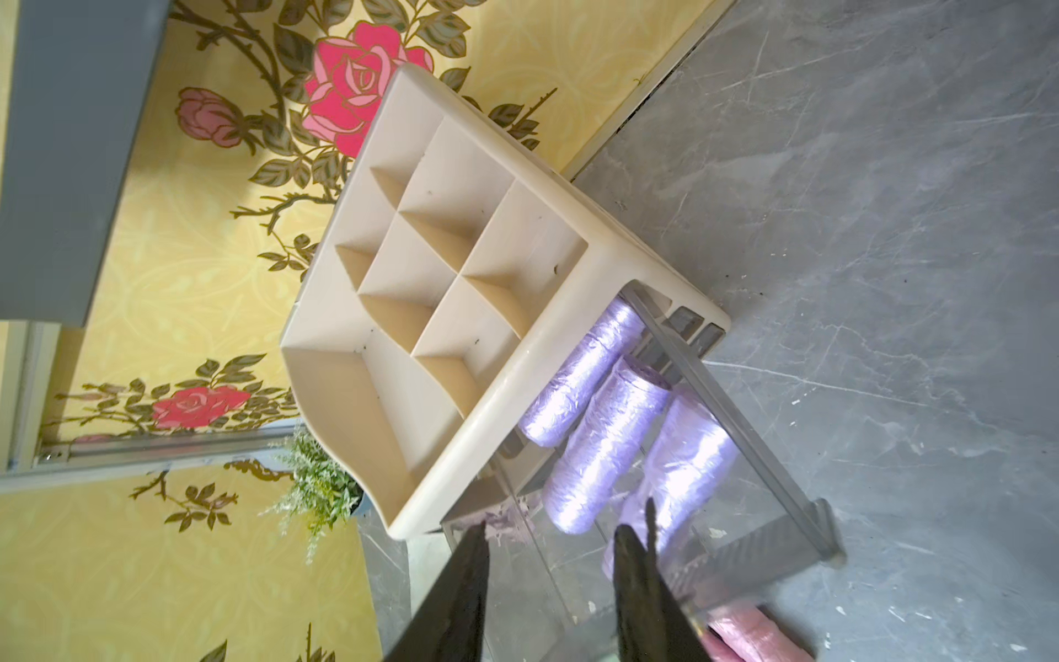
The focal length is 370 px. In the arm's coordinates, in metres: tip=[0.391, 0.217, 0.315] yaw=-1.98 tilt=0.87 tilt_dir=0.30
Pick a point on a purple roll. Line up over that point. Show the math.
Purple roll: pixel (630, 398)
Going straight down, the gripper lands at: (684, 475)
Error right in the image ≈ -0.025 m
Error up in the image ≈ 0.035 m
Image right, in the arm's axes = (cos(yaw), sin(yaw)) = (cos(-1.98), sin(-1.98)) = (-0.398, -0.917)
Image up, in the arm's axes = (-sin(yaw), cos(yaw)) = (0.917, -0.398)
Move = error right × image right + error up × image up = -0.025 × (-0.398, -0.917) + 0.035 × (0.917, -0.398) = (0.042, 0.009) m
Goal = tip + move = (0.391, 0.217) + (0.042, 0.009) = (0.433, 0.226) m
Distance to move = √(0.042² + 0.009²) = 0.043 m
Already lined up (within 0.02 m)? 0.043 ≥ 0.02, so no
